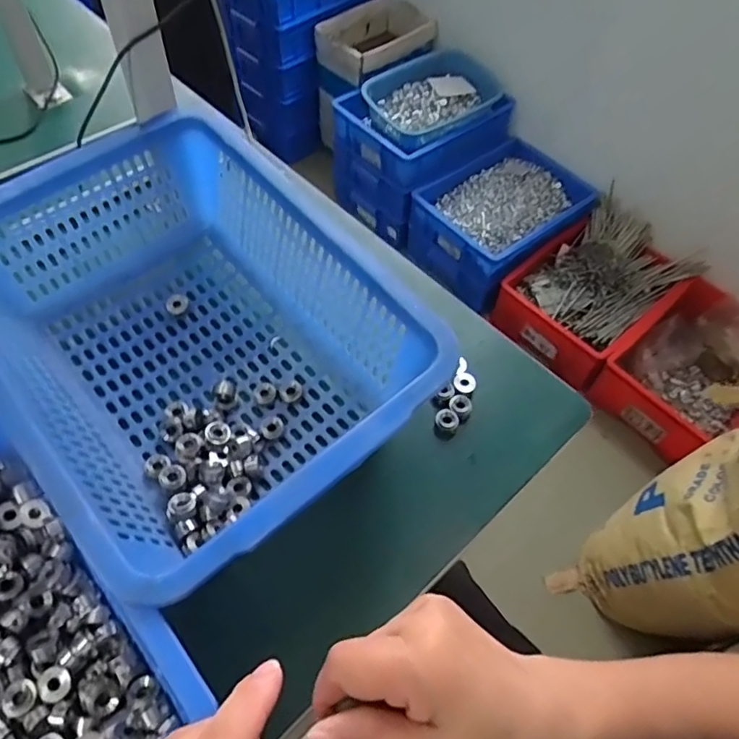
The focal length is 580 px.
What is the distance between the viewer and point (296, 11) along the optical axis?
1.585 m

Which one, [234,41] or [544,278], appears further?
[234,41]

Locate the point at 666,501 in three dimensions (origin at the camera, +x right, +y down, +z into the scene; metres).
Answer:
(0.513, 0.228, 1.004)

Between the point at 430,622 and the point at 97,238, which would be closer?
the point at 430,622

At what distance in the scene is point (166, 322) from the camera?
0.551 m

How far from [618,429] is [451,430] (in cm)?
103.7

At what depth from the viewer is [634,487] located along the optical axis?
1375 mm

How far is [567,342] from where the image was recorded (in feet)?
4.548

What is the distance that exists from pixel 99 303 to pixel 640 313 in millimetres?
1256

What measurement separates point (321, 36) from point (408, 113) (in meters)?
0.338

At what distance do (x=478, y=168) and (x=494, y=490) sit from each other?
4.799 ft

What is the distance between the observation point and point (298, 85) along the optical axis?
70.40 inches

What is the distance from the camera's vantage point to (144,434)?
1.606 ft

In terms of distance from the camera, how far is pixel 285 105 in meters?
1.730

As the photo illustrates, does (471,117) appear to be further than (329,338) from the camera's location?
Yes

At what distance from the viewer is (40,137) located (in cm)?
71.7

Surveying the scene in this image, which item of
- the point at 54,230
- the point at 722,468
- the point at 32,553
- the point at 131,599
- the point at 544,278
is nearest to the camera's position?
the point at 131,599

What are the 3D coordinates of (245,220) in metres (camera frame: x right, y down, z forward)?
(-0.115, -0.139, 0.539)

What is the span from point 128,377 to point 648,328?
1272 mm

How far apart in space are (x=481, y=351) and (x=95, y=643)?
0.374 metres

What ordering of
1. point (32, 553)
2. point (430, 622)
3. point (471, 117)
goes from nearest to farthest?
point (430, 622) → point (32, 553) → point (471, 117)

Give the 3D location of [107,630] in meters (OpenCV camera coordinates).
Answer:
(-0.170, 0.169, 0.376)

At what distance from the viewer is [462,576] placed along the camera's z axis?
0.691 metres
